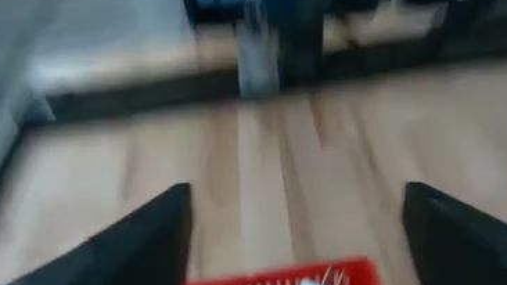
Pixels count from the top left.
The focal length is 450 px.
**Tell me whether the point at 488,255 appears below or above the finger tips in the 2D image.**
below

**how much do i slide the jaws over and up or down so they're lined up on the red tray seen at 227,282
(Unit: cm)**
left: 3.3, then down: 15.2

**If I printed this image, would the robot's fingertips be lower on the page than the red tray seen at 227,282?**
no

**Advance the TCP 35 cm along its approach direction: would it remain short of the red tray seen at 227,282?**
no

